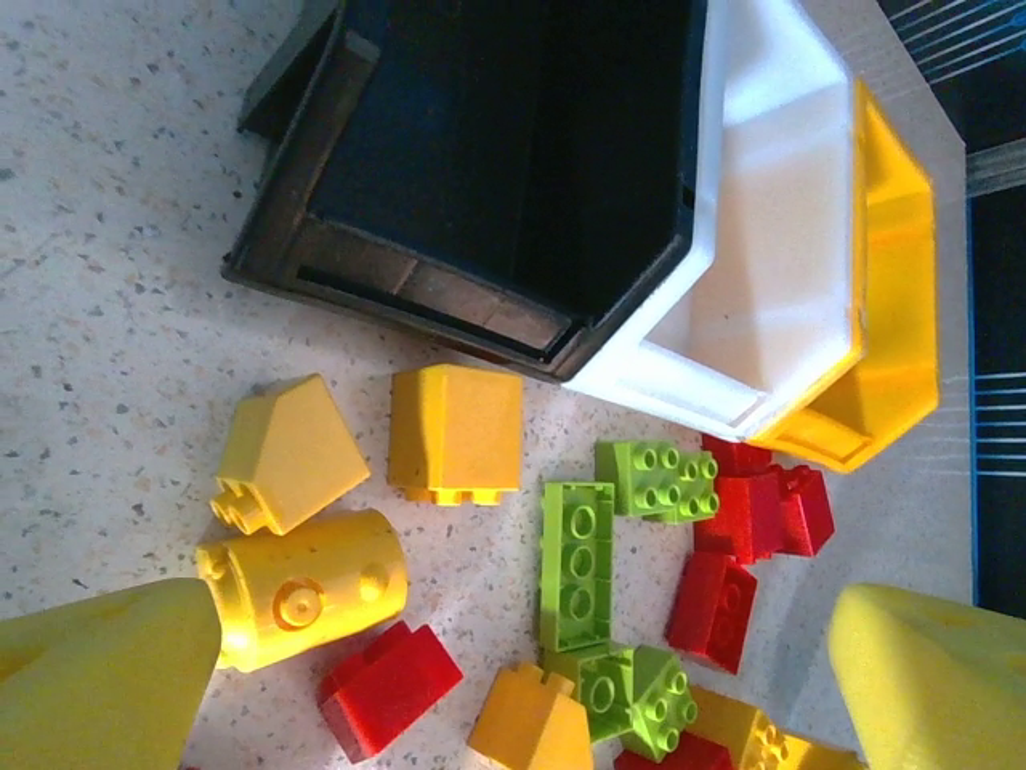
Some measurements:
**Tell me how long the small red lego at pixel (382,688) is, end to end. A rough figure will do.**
about 4 cm

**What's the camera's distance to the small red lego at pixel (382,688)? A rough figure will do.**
about 17 cm

